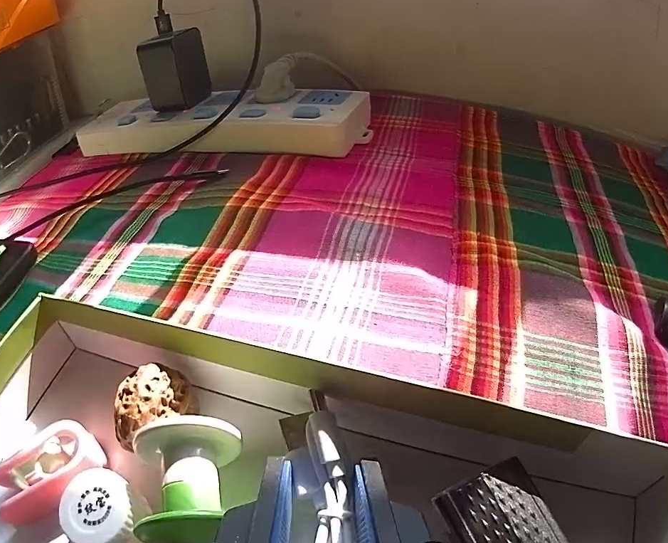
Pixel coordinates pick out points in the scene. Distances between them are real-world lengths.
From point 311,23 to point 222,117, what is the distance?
0.154m

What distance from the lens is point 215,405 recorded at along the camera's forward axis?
0.148 metres

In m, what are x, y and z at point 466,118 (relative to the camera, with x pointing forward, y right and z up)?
(0.342, 0.109, 0.132)

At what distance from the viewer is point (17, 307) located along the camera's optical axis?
20.2 centimetres

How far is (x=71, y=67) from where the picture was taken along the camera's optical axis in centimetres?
42.4

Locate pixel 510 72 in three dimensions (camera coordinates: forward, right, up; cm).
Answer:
(34.3, 15.6, 18.6)

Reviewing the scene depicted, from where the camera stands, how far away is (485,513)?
0.309 feet

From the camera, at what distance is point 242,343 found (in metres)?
0.127

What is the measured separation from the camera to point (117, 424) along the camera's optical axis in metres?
0.119

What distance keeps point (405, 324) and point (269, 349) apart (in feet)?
0.229

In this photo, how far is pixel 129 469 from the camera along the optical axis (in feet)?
0.422

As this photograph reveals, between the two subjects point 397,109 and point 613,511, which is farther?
point 397,109

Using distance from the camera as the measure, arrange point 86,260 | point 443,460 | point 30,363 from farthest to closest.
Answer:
point 86,260
point 30,363
point 443,460

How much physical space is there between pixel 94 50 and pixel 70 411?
17.84 inches

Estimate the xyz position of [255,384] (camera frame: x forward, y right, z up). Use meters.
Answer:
(0.138, -0.026, -0.037)

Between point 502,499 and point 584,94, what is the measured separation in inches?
14.61

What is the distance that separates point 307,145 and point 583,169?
202 millimetres

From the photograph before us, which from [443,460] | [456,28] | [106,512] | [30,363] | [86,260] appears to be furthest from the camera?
[456,28]

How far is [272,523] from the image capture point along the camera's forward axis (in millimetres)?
80

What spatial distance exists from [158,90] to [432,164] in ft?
0.733

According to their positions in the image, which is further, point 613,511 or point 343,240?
point 343,240

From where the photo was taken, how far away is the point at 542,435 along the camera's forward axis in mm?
107

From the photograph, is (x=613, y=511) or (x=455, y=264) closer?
(x=613, y=511)
